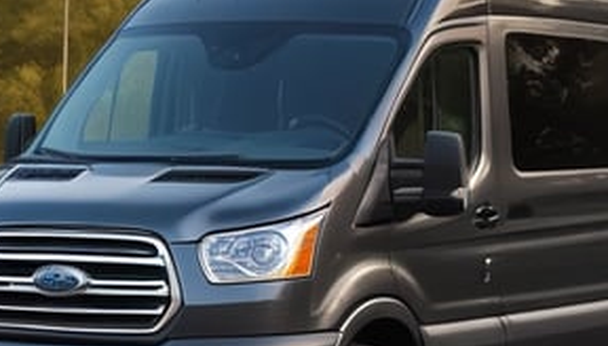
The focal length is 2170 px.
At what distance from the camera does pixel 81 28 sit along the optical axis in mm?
51174

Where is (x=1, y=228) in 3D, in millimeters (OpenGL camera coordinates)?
(-1313, -242, -9434)

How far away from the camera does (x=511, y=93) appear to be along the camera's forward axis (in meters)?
10.9

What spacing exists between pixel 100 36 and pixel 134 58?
135ft

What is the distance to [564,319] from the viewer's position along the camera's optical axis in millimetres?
11126

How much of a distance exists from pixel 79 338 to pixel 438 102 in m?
2.22

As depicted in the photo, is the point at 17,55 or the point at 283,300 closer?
the point at 283,300

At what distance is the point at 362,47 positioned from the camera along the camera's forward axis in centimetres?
1023

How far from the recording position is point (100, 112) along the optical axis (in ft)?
34.7

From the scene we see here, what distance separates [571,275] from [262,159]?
7.40ft

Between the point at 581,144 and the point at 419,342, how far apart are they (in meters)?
2.08

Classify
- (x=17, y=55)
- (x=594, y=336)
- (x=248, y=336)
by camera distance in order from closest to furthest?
(x=248, y=336), (x=594, y=336), (x=17, y=55)

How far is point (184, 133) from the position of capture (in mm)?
10132

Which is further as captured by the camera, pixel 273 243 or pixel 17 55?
pixel 17 55

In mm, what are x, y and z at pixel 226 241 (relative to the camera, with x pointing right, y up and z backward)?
(-323, -288, -9098)

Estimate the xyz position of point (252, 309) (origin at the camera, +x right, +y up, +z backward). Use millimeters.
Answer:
(-215, -568, -9051)

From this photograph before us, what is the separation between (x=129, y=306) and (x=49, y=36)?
4255cm

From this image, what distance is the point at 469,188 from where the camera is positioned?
1038 centimetres

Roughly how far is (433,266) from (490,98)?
3.52ft

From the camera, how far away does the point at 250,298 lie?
905 centimetres

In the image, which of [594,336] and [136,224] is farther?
[594,336]

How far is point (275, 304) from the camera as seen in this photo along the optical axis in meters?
9.09

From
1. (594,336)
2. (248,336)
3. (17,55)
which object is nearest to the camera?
(248,336)
